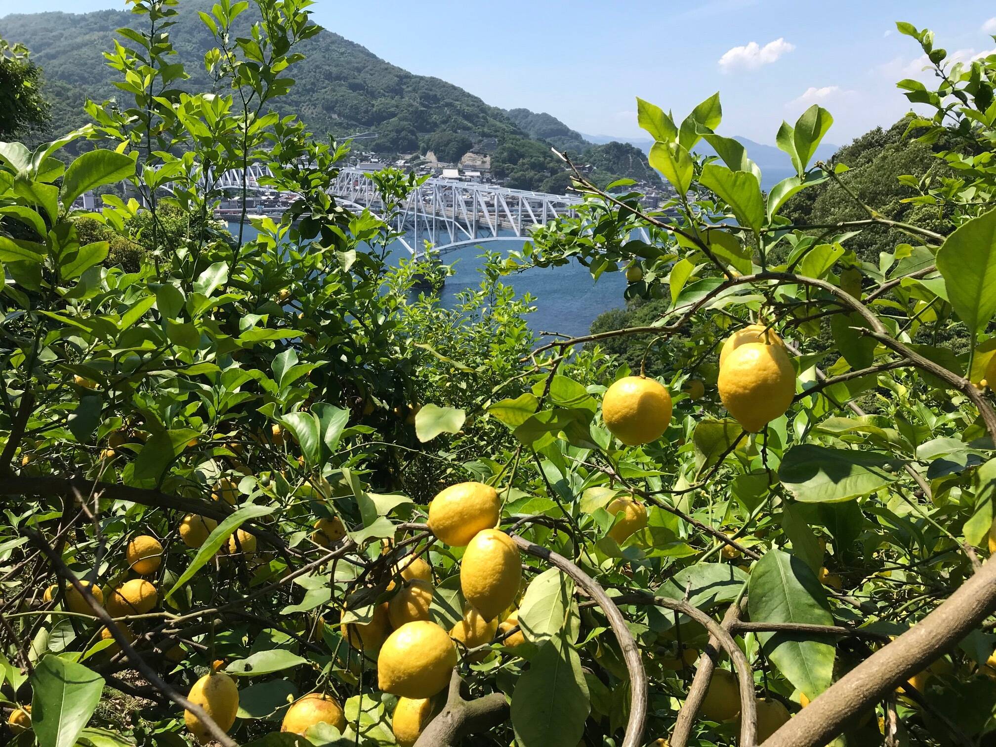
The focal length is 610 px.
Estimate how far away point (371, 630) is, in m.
0.722
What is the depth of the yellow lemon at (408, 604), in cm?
69.7
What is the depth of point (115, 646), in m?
0.969
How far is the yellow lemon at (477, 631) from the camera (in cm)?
67.0
